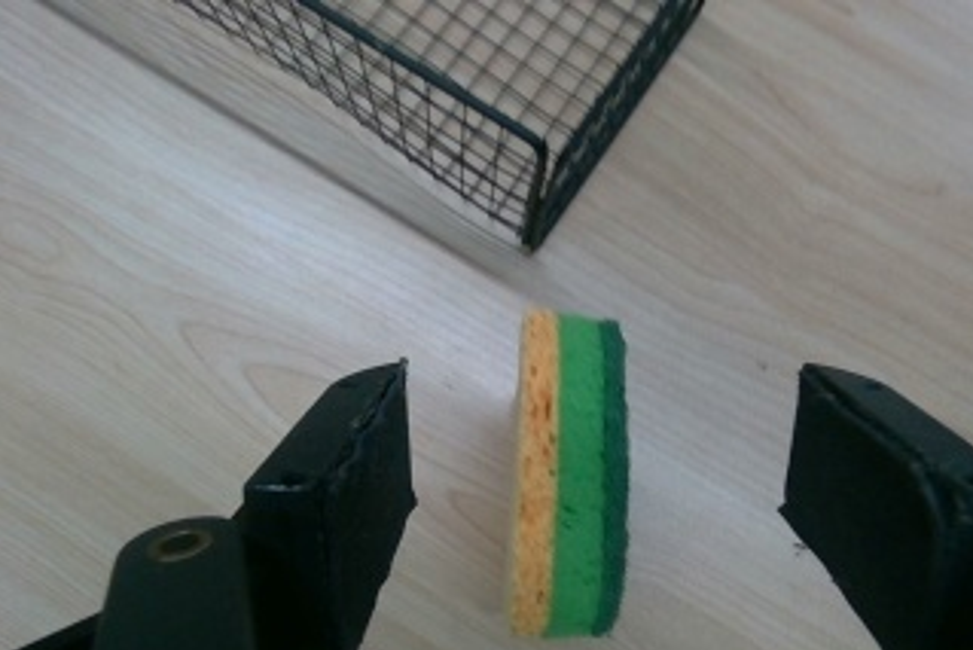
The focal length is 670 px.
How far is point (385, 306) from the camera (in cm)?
25.3
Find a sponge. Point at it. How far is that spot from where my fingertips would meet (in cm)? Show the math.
Where the fingertips would meet: pixel (597, 404), depth ≈ 11.2 cm
Sponge: pixel (571, 492), depth ≈ 15.4 cm
Ahead = object depth − fingertip depth = 15.4 − 11.2 = 4.2 cm
Right of the fingertips ≈ -0.3 cm
Down from the fingertips ≈ 2.3 cm
Distance = √(ahead² + right² + down²) = √(4.2² + (-0.3)² + 2.3²) = 4.8 cm
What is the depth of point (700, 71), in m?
0.291
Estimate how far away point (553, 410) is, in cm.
15.9
